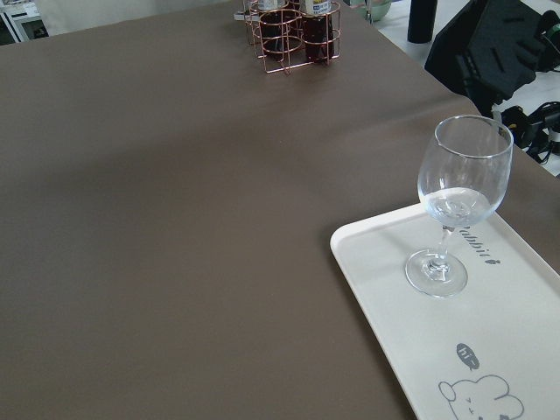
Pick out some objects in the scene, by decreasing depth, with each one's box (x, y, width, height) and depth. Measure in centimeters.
- dark bottle: [408, 0, 30, 44], 112.1 cm
- copper wire basket: [244, 0, 96, 74], 93.4 cm
- dark bottle: [300, 0, 34, 62], 89.6 cm
- white tray: [331, 204, 229, 216], 41.2 cm
- clear wine glass: [405, 116, 109, 182], 34.5 cm

